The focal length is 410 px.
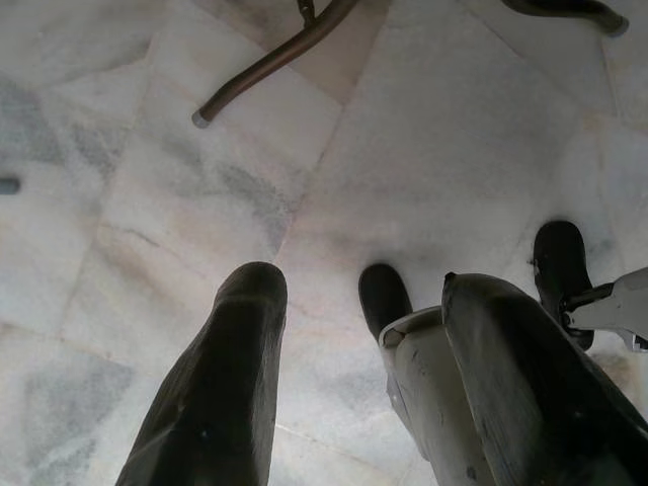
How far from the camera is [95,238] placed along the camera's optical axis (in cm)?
65.5

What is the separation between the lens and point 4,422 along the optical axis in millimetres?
673

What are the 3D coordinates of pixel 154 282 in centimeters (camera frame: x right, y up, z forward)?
(-27.6, -6.5, 65.4)

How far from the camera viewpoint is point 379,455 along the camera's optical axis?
0.65 meters

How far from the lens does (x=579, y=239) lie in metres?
0.61

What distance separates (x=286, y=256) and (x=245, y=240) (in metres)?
0.07

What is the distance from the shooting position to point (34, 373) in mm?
667

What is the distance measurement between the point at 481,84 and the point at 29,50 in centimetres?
70.9

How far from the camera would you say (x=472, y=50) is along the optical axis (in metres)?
0.62

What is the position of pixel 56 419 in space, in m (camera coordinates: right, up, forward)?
(-0.444, -0.291, 0.669)

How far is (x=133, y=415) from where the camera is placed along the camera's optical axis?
66.3 centimetres

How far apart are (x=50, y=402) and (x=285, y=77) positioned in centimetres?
64.7

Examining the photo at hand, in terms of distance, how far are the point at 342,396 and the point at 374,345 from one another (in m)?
0.10

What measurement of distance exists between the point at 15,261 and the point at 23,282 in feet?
0.12

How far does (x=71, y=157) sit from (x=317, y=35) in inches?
17.62

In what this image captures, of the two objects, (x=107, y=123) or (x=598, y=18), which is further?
(x=107, y=123)

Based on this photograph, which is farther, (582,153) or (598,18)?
(582,153)

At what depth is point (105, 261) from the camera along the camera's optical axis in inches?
25.81

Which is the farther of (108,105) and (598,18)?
(108,105)

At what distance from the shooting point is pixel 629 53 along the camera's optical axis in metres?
0.62

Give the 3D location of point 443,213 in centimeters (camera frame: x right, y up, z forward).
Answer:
(17.9, 4.4, 63.3)
